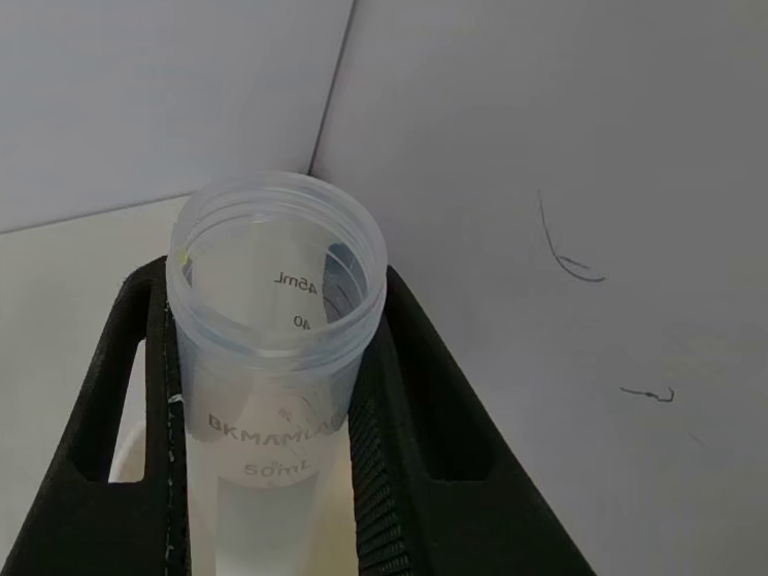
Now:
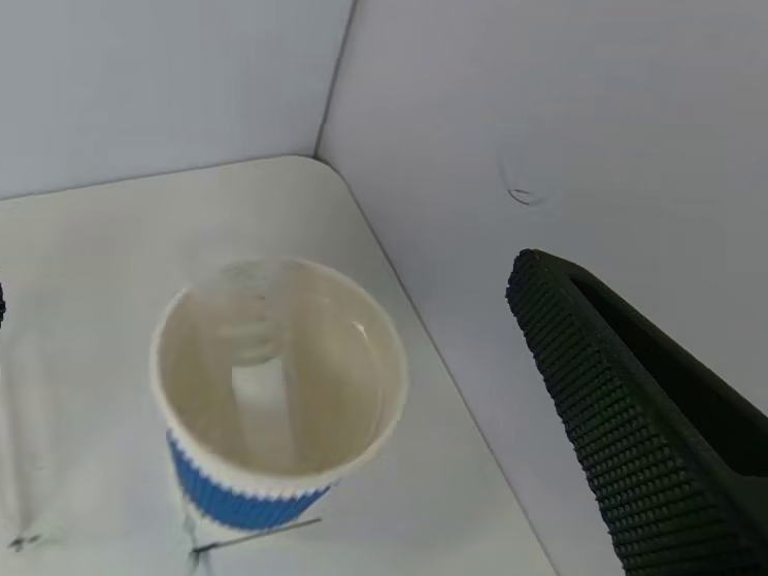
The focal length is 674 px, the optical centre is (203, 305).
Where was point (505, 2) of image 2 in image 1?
[558, 14]
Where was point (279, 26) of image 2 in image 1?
[265, 30]
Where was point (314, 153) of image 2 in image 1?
[310, 167]
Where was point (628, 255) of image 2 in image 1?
[732, 363]
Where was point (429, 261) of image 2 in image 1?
[450, 312]
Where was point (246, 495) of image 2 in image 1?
out of view
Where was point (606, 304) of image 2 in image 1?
on the gripper
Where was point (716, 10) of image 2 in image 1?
out of view
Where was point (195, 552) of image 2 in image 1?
out of view
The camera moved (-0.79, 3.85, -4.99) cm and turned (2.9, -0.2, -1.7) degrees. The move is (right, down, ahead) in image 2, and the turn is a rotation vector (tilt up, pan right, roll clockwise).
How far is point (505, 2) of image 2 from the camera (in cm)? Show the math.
In image 1: (558, 14)
Lens distortion: small
With the camera's turn undone = (558, 14) rotated by (-2.9, 0.2, 1.7) degrees = (562, 64)
Disparity in y = 64 − 2 = 62 px
Pixels from centre = 64 − 305 = -241 px
Depth = (focal length × move down − pixels from centre × move ahead) / disparity = (674 × 3.85 − (-241) × (-4.99)) / 62 = (2594.9 − 1202.59) / 62 = 1392.31 / 62 = 22.5 cm
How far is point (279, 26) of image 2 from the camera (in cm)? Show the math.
In image 1: (265, 30)
Lens distortion: small
With the camera's turn undone = (265, 30) rotated by (-2.9, 0.2, 1.7) degrees = (274, 71)
Disparity in y = 71 − 26 = 45 px
Pixels from centre = 71 − 305 = -234 px
Depth = (focal length × move down − pixels from centre × move ahead) / disparity = (674 × 3.85 − (-234) × (-4.99)) / 45 = (2594.9 − 1167.66) / 45 = 1427.24 / 45 = 31.7 cm
